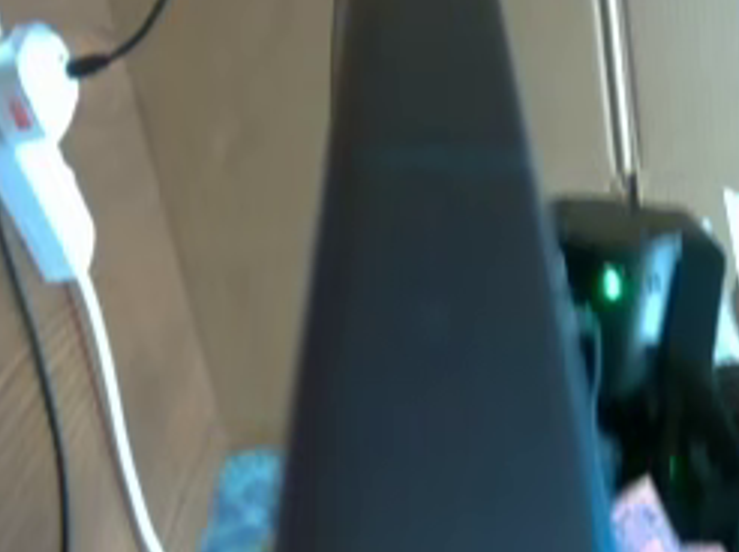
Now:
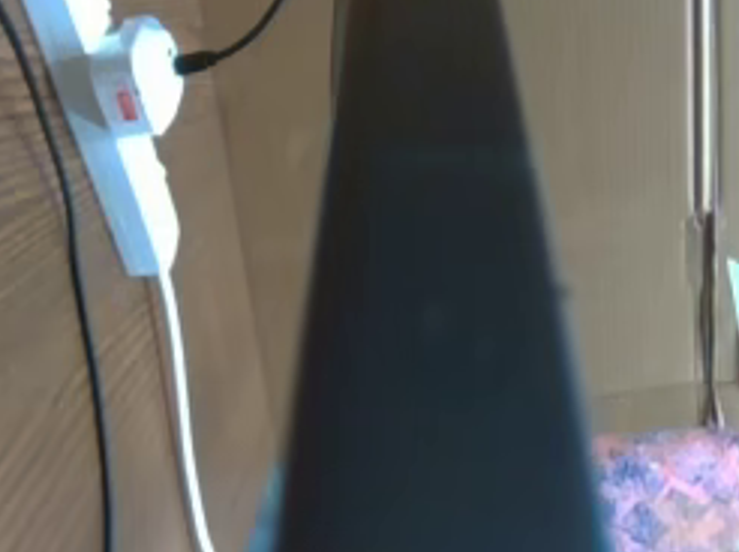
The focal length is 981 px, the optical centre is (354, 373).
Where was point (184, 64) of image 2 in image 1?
[77, 68]
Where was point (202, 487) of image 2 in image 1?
[144, 485]
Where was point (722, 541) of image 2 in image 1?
hidden
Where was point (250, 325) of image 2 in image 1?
[189, 321]
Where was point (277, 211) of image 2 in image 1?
[205, 206]
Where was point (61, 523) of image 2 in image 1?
out of view
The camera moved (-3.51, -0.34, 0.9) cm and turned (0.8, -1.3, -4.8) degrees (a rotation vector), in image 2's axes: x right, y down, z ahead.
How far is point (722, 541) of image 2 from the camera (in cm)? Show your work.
Same point in image 1: hidden, so can't triangulate
Depth by eye ≈ 102.9 cm
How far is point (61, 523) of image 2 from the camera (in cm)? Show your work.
Same point in image 1: out of view, so can't triangulate
Depth by eye ≈ 47.6 cm
